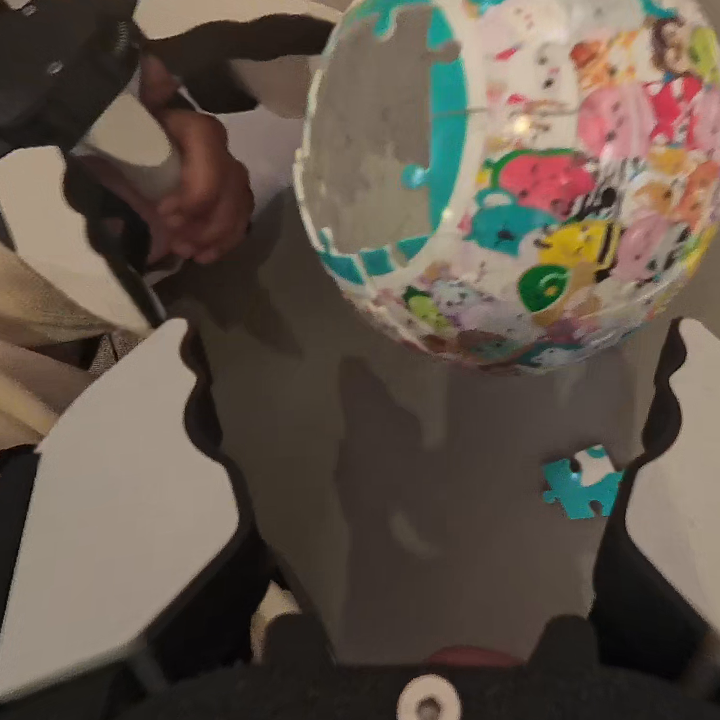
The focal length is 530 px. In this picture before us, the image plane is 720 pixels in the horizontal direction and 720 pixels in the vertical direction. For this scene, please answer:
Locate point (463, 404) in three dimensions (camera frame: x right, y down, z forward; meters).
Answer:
(0.052, 0.022, 0.251)

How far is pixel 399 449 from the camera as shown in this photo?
27.4cm

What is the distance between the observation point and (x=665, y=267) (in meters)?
0.12

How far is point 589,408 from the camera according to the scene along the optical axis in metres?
0.21

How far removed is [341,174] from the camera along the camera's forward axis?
134mm

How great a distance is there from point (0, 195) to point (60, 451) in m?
0.15

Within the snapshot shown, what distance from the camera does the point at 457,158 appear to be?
0.11m

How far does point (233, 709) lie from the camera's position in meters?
0.05

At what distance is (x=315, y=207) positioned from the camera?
0.15m

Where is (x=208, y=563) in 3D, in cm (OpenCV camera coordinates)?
(-1.8, 2.5, 7.0)

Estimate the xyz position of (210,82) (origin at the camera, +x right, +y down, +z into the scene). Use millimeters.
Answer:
(-59, -115, 227)

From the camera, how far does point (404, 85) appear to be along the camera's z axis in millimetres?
114

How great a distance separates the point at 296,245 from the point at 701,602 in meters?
0.29

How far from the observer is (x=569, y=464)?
0.22 metres
